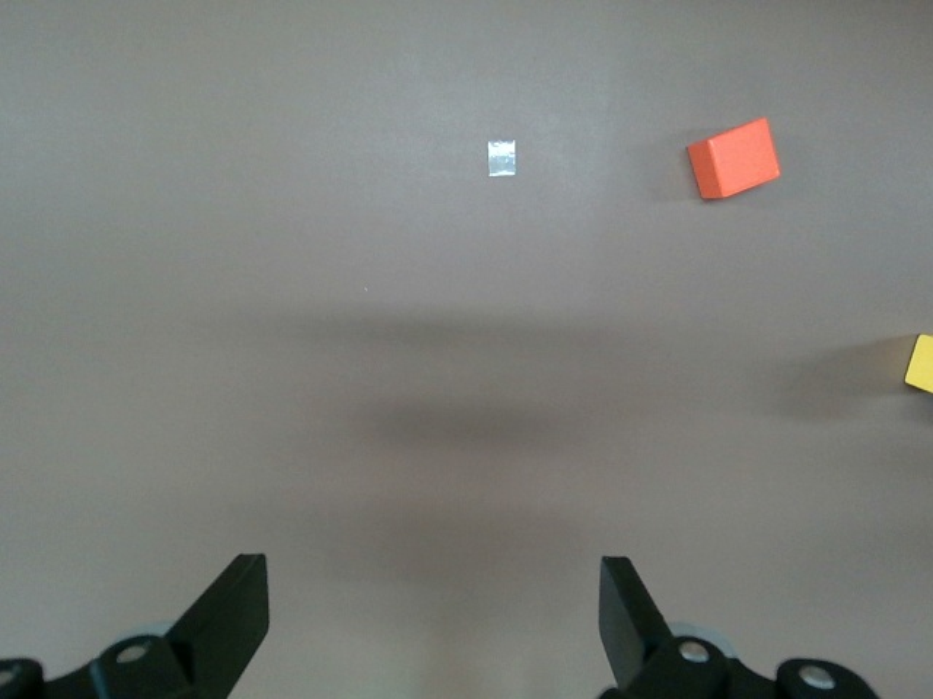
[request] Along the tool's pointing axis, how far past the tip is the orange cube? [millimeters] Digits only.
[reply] 309
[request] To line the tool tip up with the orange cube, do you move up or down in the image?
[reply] up
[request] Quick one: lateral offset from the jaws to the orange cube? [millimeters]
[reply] 223 right
